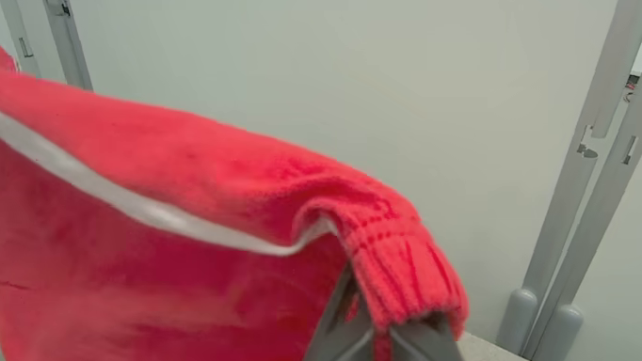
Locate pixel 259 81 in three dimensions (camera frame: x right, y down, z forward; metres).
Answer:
(-0.099, -0.160, 0.786)

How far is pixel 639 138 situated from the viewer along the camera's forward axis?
0.496 m

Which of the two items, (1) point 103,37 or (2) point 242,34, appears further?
(1) point 103,37

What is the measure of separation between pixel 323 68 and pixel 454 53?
203 millimetres

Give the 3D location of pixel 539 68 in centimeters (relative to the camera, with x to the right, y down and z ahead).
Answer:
(25.4, -13.1, 53.0)

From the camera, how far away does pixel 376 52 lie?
0.645 metres

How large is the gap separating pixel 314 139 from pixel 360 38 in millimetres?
184

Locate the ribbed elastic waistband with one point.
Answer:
(414, 276)

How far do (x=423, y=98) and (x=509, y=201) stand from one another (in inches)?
7.25

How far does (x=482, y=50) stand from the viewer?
56.1cm

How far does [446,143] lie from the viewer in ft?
2.083

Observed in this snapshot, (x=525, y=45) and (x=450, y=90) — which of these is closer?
(x=525, y=45)

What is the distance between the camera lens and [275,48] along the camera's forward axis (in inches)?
29.18

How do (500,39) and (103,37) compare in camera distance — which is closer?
(500,39)

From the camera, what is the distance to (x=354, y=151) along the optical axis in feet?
2.393

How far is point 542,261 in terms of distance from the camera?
0.619 metres

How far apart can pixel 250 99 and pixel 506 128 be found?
43.0 centimetres

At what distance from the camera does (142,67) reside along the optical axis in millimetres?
942
